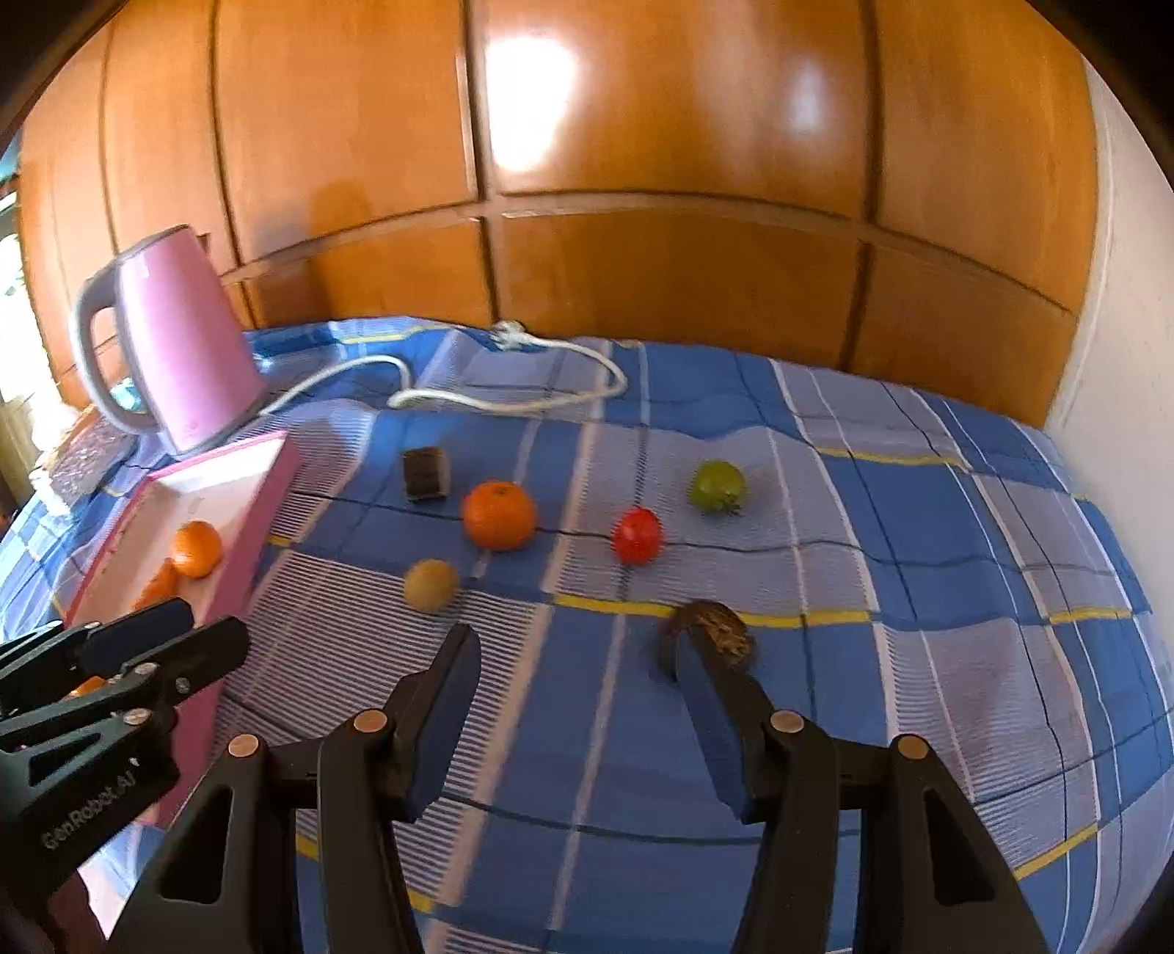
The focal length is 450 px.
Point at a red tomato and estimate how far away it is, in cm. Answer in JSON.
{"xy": [635, 536], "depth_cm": 22.1}
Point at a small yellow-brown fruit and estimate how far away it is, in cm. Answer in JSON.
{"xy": [430, 584], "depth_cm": 20.4}
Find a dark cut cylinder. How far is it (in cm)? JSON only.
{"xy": [425, 474], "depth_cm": 25.9}
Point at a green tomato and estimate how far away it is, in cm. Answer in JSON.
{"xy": [716, 486], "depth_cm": 24.3}
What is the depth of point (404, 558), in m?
0.24
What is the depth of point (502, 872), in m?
0.12
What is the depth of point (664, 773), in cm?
15.0
